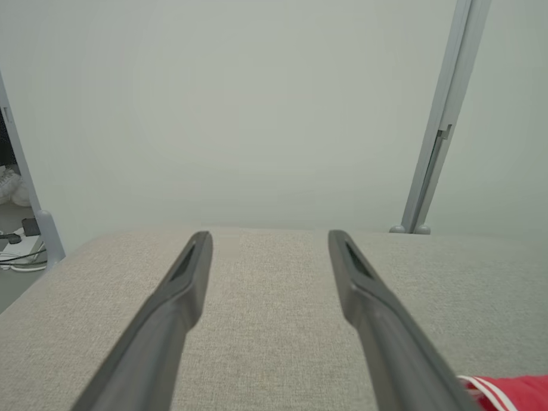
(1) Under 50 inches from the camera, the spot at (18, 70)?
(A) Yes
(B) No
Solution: A
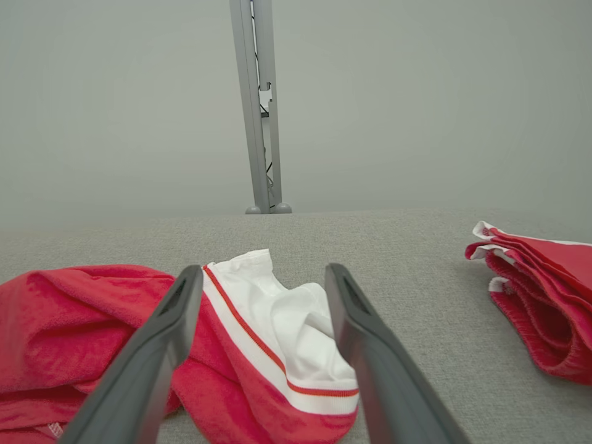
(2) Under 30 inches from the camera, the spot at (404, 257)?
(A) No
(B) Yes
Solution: B
